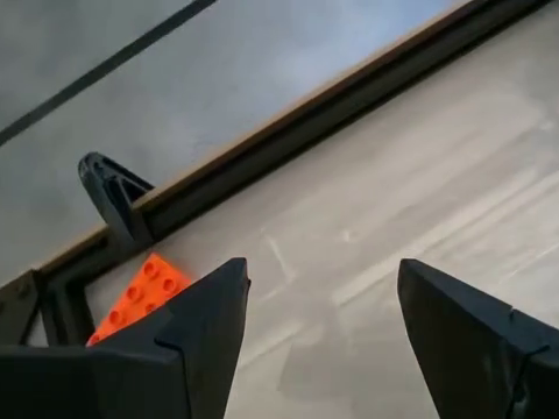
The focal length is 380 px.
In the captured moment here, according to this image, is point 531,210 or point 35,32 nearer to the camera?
point 531,210

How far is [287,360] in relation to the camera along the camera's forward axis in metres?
0.21

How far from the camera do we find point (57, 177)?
4.484 feet

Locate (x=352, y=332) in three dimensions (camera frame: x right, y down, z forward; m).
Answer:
(0.039, 0.066, 0.202)

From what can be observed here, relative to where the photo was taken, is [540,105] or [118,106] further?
[118,106]

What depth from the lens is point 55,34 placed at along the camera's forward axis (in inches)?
64.74

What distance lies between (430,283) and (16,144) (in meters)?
1.77

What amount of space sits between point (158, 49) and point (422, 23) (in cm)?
140.2

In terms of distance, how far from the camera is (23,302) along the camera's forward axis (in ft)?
0.74

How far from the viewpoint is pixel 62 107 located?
1.47 metres

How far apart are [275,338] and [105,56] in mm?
1637

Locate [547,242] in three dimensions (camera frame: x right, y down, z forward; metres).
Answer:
(0.138, 0.017, 0.192)

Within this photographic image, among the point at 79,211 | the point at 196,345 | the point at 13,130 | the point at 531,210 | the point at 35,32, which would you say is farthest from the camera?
the point at 35,32

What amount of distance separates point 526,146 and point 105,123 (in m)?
1.44

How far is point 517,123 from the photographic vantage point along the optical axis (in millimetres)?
214

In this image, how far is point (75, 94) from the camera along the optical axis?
1474 mm

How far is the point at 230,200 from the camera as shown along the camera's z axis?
0.24m

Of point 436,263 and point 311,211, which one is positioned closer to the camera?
point 436,263

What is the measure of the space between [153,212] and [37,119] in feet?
5.16

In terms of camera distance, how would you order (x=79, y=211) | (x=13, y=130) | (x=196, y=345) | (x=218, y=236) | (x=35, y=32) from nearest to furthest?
(x=196, y=345), (x=218, y=236), (x=79, y=211), (x=13, y=130), (x=35, y=32)

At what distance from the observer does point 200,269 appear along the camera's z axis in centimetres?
23.4

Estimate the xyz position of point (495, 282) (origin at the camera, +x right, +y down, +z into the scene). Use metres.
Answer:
(0.111, 0.038, 0.193)

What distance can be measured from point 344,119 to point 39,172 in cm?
149.5
